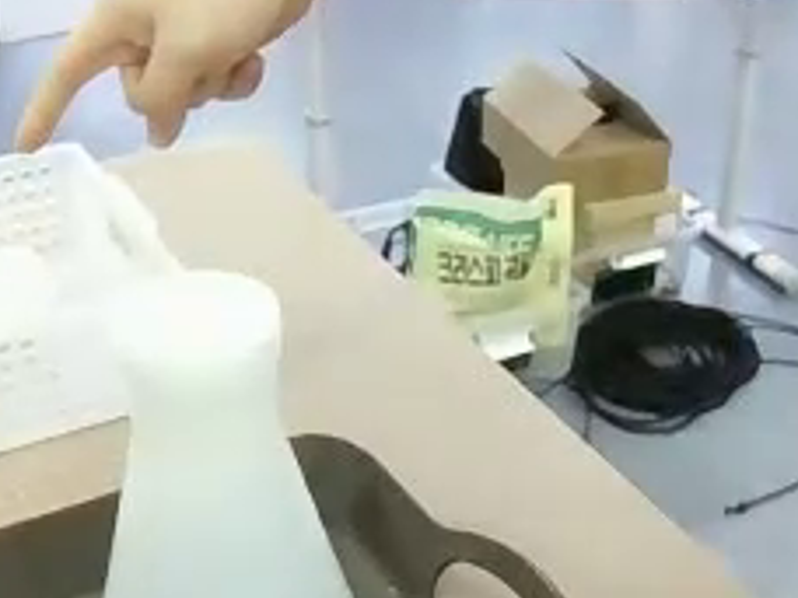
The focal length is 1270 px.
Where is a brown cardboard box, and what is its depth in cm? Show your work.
Location: (586, 134)
Edges: (497, 158), (640, 112)
Apparent size = √((640 - 497)² + (158 - 112)²) = 150 px
Real size ≈ 26.6 cm
Distance from the camera = focal length · real size / apparent size = 1270 · 26.6 / 150 = 225.2 cm
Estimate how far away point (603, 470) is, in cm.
58.7
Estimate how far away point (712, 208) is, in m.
2.76
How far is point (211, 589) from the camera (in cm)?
38.8
